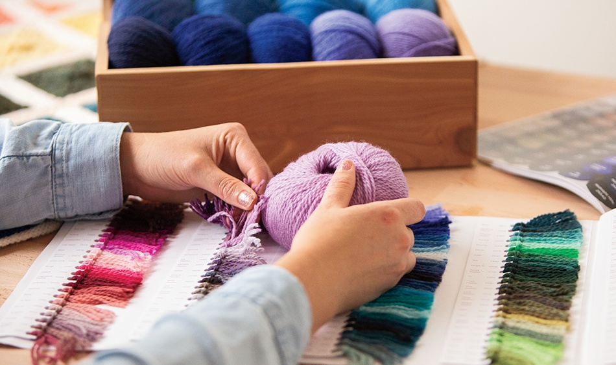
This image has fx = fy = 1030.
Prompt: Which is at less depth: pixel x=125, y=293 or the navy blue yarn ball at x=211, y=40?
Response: That would be pixel x=125, y=293.

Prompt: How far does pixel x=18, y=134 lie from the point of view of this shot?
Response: The depth is 33.3 in.

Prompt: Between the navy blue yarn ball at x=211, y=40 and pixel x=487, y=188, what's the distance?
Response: Approximately 11.3 in.

